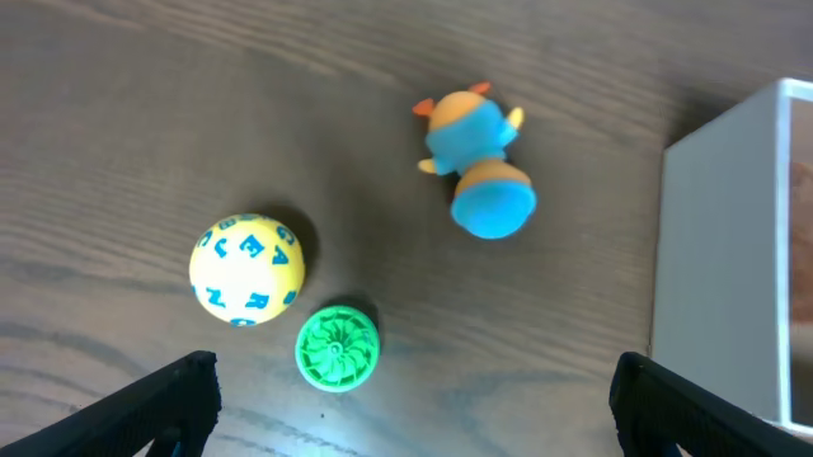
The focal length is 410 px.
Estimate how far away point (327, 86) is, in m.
0.319
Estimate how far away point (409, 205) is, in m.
0.302
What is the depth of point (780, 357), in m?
0.192
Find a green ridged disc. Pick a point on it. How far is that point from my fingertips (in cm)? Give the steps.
Where the fingertips would meet: at (405, 375), depth ≈ 9.5 cm
Green ridged disc: at (338, 345), depth ≈ 25.0 cm
Forward = object depth - fingertip depth = 25.0 - 9.5 = 15.5 cm
Right of the fingertips ≈ -4.2 cm
Down from the fingertips ≈ 3.7 cm
Total distance = √(forward² + right² + down²) = √(15.5² + (-4.2)² + 3.7²) = 16.5 cm
